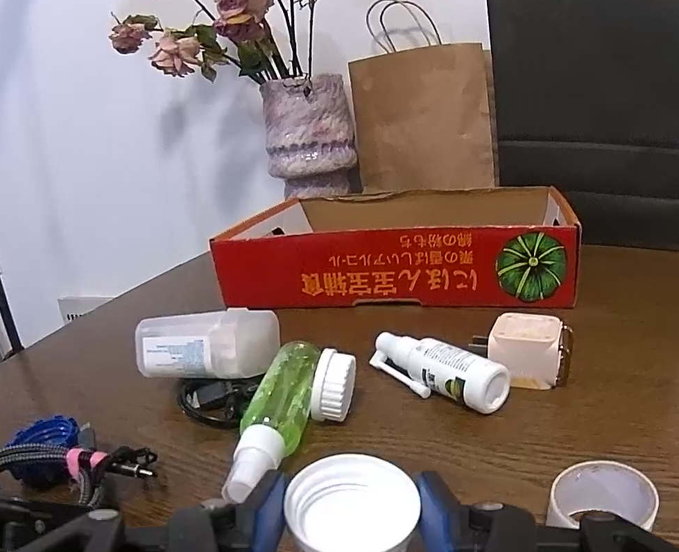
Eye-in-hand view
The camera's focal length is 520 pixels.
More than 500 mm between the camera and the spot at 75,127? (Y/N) Y.
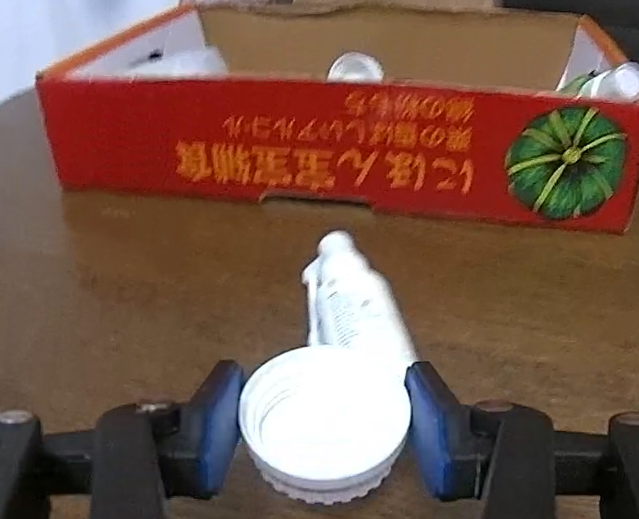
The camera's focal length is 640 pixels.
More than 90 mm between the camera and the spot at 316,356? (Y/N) Y.
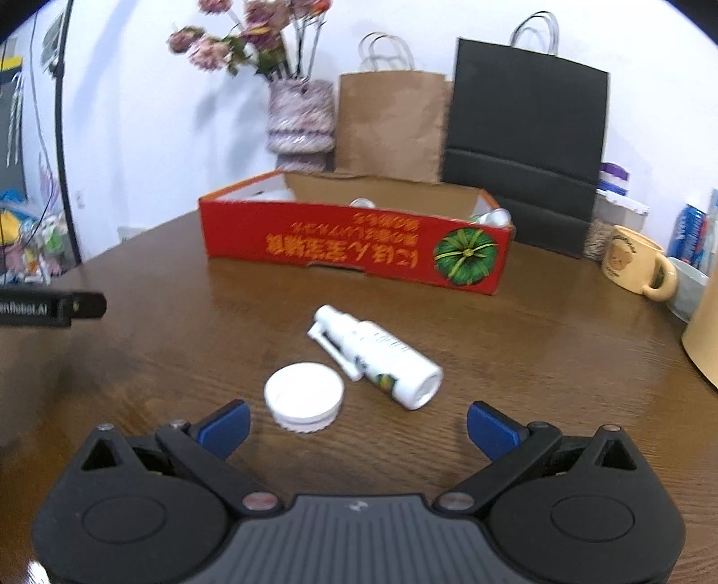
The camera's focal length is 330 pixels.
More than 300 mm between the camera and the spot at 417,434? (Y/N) N.
